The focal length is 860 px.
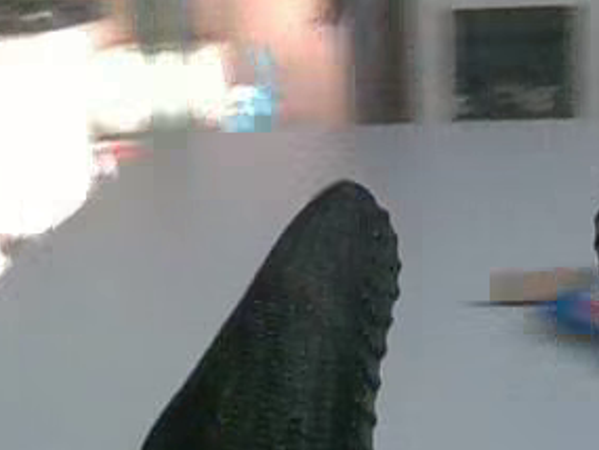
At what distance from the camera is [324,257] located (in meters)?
0.080

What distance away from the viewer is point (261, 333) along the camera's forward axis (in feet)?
0.231

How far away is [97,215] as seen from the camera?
77.4cm

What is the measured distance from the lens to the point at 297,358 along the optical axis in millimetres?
68

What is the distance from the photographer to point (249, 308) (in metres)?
0.076

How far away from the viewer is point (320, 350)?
69mm

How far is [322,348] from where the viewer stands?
0.069 m
